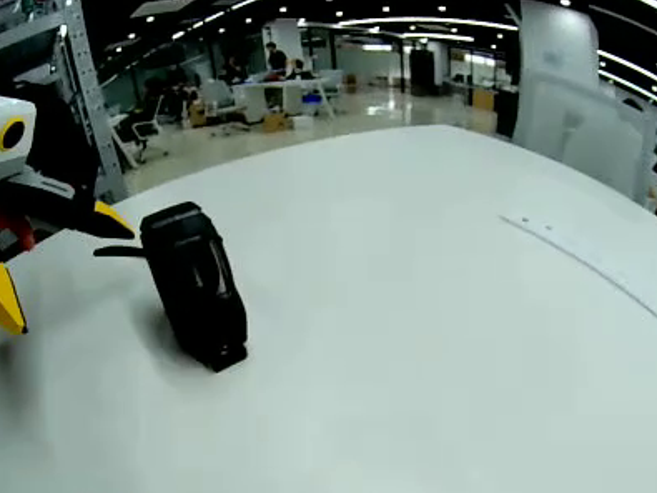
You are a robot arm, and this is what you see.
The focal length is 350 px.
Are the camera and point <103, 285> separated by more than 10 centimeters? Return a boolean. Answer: true
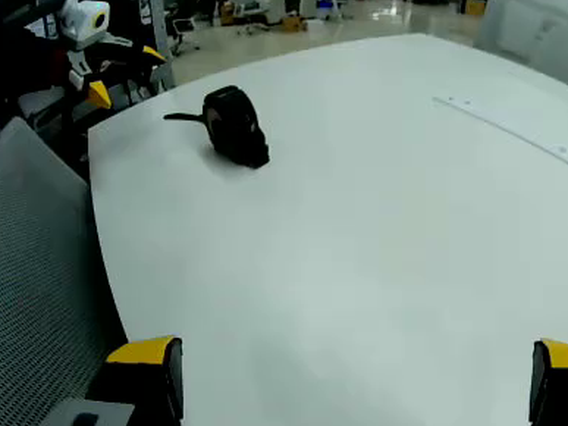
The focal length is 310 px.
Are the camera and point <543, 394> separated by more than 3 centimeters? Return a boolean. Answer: true
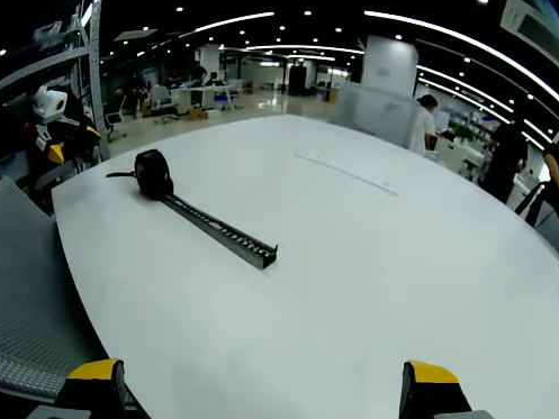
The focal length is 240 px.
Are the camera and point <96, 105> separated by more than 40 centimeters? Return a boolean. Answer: true
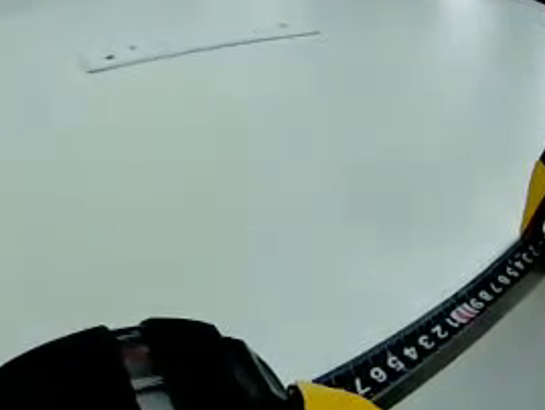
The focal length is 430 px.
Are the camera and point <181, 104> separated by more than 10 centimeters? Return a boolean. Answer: true
